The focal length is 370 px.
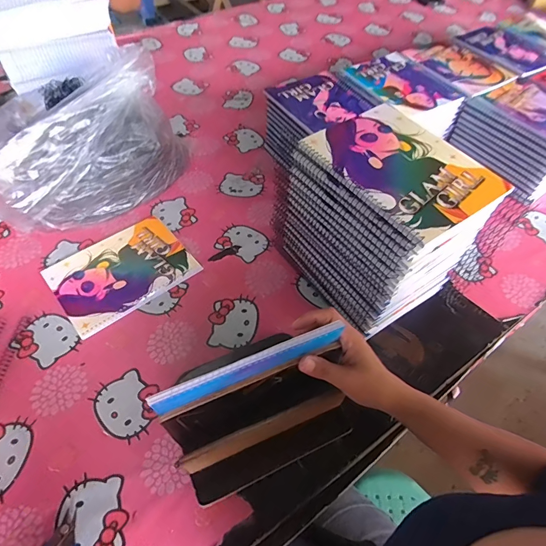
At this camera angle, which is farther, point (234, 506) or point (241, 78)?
point (241, 78)

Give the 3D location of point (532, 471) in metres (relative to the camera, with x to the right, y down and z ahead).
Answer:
(0.280, 0.214, 0.390)

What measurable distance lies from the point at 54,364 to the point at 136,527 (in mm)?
236

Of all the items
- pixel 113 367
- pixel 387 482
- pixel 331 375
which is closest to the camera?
pixel 331 375

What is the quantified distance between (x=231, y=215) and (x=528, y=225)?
55.5 cm

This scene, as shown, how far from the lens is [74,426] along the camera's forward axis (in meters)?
0.46

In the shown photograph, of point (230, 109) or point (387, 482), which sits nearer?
point (387, 482)

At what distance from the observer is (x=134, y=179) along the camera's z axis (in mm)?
637

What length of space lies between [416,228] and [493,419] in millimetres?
1333

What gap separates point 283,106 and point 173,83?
42.7cm

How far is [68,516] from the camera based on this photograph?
1.307 ft

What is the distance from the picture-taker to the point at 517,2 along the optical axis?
4.528 feet

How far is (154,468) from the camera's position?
0.43 meters

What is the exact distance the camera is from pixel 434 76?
75.7 cm

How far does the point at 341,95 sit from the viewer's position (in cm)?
69.9

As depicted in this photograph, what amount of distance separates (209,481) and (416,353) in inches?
12.56

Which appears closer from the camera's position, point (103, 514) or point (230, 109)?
point (103, 514)

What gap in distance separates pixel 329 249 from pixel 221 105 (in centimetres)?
59.0

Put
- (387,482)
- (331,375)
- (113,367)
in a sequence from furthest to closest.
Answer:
(387,482) → (113,367) → (331,375)

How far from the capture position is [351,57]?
1.04 m

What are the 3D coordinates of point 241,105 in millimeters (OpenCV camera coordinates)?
(-76, -400, 897)

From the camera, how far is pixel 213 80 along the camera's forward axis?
96.7 centimetres

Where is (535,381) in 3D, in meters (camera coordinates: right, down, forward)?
(1.069, 0.444, 1.481)
